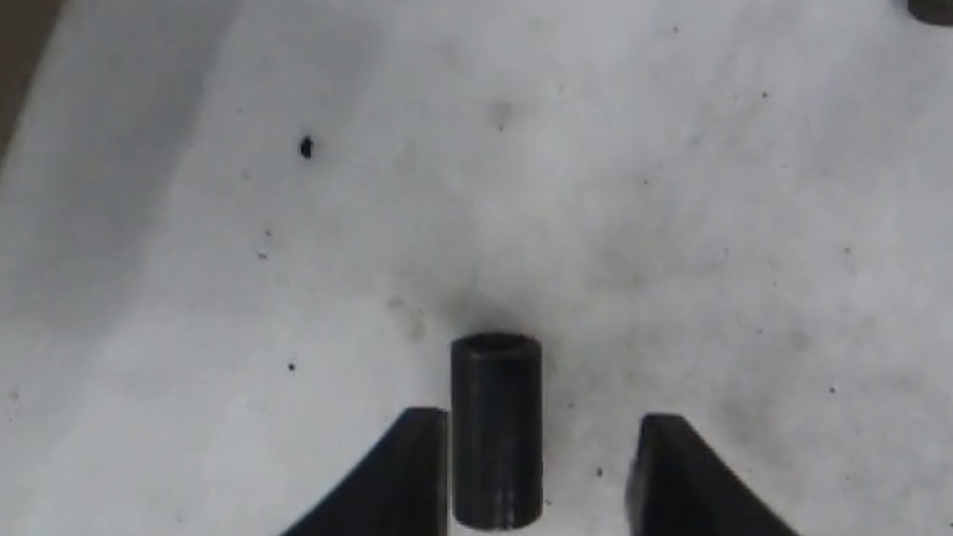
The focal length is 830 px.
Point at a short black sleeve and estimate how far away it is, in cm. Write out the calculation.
Position in the image: (498, 429)
Edge pixels: (496, 331), (496, 530)
Span in pixels = 530 - 331 = 199 px
Physical span ~ 3.9 cm
Distance from the camera = focal length * physical span / span in pixels = 830 * 3.9 / 199 = 16.3 cm
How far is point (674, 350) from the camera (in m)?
0.181
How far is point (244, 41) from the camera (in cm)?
16.2
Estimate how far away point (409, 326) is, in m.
0.173
